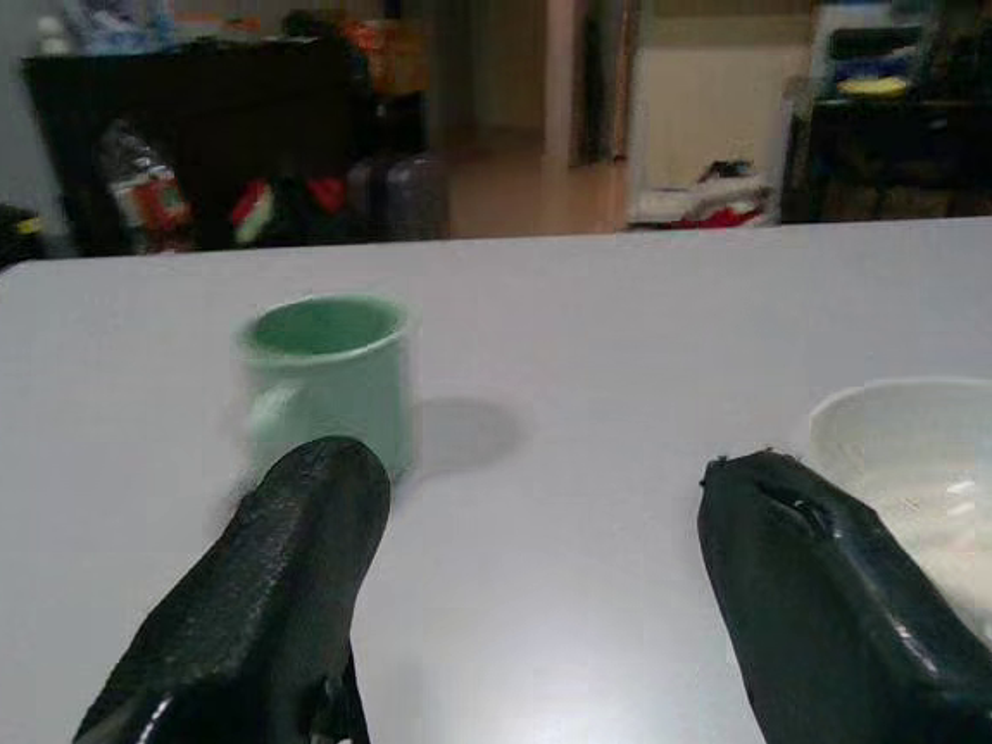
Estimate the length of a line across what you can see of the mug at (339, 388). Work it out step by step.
Real span ~ 7.4 cm
Edge pixels: (250, 393), (405, 385)
Apparent span = sqrt((405 - 250)**2 + (393 - 385)**2) = 155 px
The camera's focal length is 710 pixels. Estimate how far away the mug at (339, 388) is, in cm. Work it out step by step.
Depth = focal length * real span / apparent span = 710 * 7.4 / 155 = 33.9 cm
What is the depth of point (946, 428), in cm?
30.8
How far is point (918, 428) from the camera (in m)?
0.311
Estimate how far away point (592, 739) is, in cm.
24.4
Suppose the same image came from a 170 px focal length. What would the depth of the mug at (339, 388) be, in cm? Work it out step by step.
Depth = focal length * real span / apparent span = 170 * 7.4 / 155 = 8.1 cm
